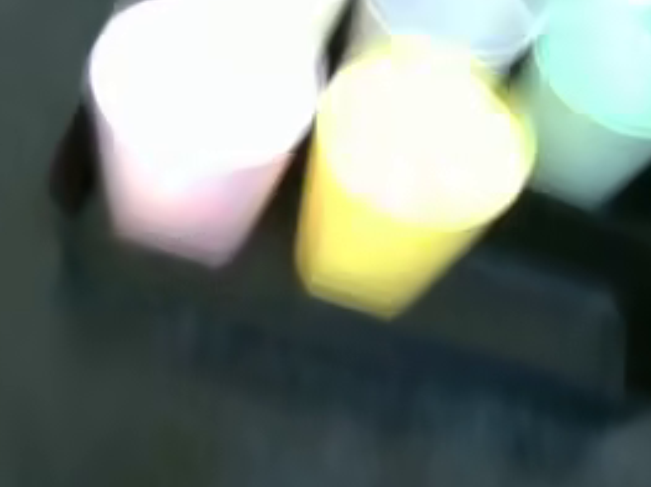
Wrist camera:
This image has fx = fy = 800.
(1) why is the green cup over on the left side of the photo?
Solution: it's actually on the right
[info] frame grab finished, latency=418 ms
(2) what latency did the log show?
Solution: 418 ms
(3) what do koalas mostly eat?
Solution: koalas mostly eat eucalyptus leaves.
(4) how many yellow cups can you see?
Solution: just one
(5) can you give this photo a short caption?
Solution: blurry pastel cups glowing against a dark background
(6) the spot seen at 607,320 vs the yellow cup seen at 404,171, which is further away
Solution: Of the spot seen at 607,320 and the yellow cup seen at 404,171, the more distant from the viewpoint is the spot seen at 607,320.
